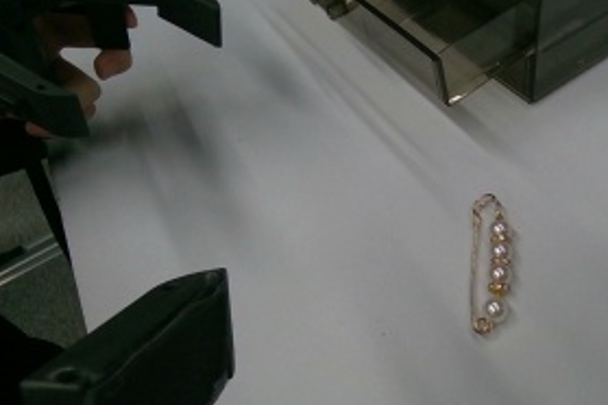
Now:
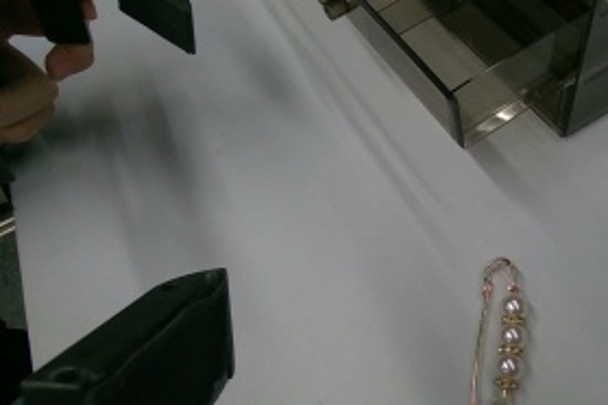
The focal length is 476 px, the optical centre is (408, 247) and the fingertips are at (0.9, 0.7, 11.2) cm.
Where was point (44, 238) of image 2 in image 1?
[91, 225]
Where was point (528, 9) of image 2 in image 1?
[492, 5]
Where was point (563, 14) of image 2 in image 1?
out of view
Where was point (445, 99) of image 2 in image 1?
[431, 60]
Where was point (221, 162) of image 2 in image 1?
[240, 145]
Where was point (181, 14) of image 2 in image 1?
[211, 12]
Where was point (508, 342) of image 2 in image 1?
[497, 256]
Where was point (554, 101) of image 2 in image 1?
[519, 70]
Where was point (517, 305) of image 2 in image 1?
[502, 227]
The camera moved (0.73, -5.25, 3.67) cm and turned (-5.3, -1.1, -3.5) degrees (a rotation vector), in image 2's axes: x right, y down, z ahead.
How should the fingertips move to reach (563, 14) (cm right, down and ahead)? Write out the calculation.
Match in image 1: out of view, so can't triangulate
Estimated depth ~ 20.3 cm
Right of the camera ~ 6.7 cm
Down from the camera ~ -10.1 cm
From the fingertips = (right, down, depth) - fingertips = (6.7, -10.1, 20.3) - (0.9, 0.7, 11.2) = (5.8, -10.8, 9.1) cm
Between the fingers? no
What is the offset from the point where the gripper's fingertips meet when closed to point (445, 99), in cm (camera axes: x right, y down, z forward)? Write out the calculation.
Match in image 1: (431, 60)
Lens distortion: small
Without the rotation = (431, 60) rotated by (5.3, 1.1, 3.5) degrees = (455, 9)
Parallax in y = 9 - 99 = -90 px
Pixels from centre = 9 - 247 = -238 px
Depth = (focal length * move down - pixels from centre * move ahead) / parallax = (476 * (-5.25) - (-238) * 3.67) / (-90) = (-2499 - (-873.46)) / (-90) = -1625.54 / (-90) = 18.1 cm
Right of the camera = (x - centre x) * depth / focal length = (445 - 408) * 18.1 / 476 = 1.4 cm
Down from the camera = (y - centre y) * depth / focal length = (99 - 247) * 18.1 / 476 = -5.6 cm
From the fingertips = (right, down, depth) - fingertips = (1.4, -5.6, 18.1) - (0.9, 0.7, 11.2) = (0.5, -6.3, 6.9) cm
Between the fingers? no
